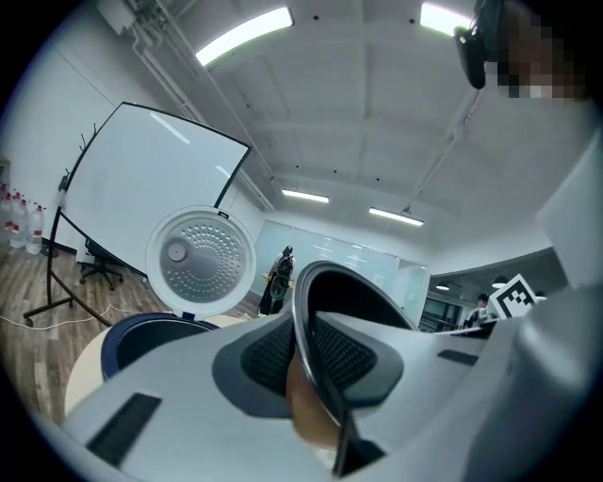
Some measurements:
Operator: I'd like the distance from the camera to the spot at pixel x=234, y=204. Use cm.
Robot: Its depth is about 358.5 cm.
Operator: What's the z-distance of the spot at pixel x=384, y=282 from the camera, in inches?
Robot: 135.0 in or so.
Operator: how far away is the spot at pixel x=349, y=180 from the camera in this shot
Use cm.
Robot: I'd say 333.3 cm.
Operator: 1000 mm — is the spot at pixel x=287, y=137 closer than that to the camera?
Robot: nope
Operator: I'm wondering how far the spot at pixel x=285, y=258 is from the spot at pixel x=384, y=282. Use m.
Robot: The distance is about 2.746 m.
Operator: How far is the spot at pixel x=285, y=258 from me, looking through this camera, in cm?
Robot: The spot at pixel x=285, y=258 sits about 284.5 cm away.
